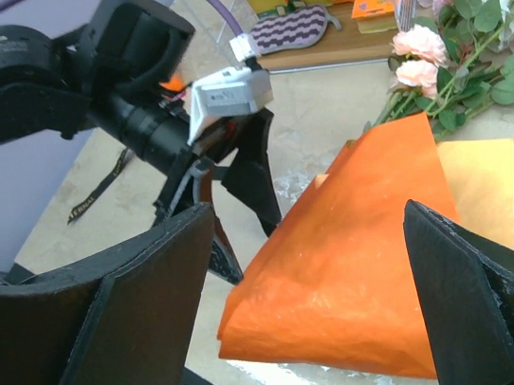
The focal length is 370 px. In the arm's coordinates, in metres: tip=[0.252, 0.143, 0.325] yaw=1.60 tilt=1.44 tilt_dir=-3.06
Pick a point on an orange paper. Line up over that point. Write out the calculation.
Orange paper: at (325, 295)
Where the gripper would land: (407, 306)
Error right in the image ~ -0.075 m
Error up in the image ~ 0.015 m
Image right, in the arm's axes = (cos(yaw), sin(yaw)) = (cos(1.60), sin(1.60)) = (-0.029, 1.000)
Image up, in the arm's axes = (-sin(yaw), cos(yaw)) = (-1.000, -0.029)
Move = error right * image right + error up * image up = -0.075 * (-0.029, 1.000) + 0.015 * (-1.000, -0.029) = (-0.013, -0.075) m
New position = tip + move = (0.252, 0.143) + (-0.013, -0.075) = (0.239, 0.068) m
Distance to move = sqrt((-0.013)**2 + (-0.075)**2) = 0.076 m
Lined up before moving (within 0.02 m)? 0.076 >= 0.02, so no
